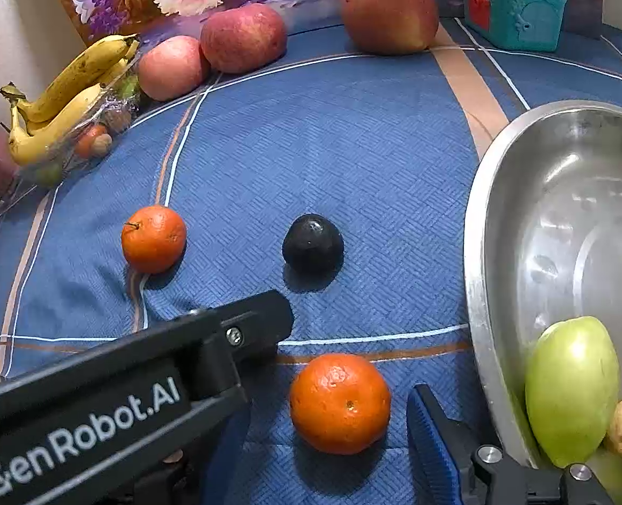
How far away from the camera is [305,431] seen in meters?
0.10

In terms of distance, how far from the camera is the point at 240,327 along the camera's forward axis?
10.1 centimetres

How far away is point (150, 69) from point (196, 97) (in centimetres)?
6.2

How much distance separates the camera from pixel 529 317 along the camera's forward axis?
0.378 feet

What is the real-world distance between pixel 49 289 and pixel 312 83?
0.27 meters

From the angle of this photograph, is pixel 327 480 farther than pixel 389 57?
No

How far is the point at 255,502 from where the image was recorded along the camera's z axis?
0.360 ft

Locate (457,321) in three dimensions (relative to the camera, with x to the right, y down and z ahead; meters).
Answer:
(0.060, 0.027, 0.123)

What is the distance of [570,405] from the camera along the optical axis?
0.233 feet

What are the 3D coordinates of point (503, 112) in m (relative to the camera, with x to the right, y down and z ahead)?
(0.114, -0.091, 0.163)

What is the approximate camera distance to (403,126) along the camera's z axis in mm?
179

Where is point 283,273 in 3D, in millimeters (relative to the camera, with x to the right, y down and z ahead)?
(-13, 10, 158)

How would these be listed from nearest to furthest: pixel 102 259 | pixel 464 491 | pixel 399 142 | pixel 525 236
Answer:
1. pixel 464 491
2. pixel 525 236
3. pixel 399 142
4. pixel 102 259

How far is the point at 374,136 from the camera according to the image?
0.593 feet

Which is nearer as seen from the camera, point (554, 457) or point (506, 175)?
point (554, 457)

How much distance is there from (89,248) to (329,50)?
25.8 cm

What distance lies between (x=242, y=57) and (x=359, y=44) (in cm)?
9.9

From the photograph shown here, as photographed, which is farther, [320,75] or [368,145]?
[320,75]

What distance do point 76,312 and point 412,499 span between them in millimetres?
241

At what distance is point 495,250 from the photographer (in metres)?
0.11

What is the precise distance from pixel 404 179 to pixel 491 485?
14.1 cm

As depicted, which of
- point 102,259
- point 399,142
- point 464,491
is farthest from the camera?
point 102,259

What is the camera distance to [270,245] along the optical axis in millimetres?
167
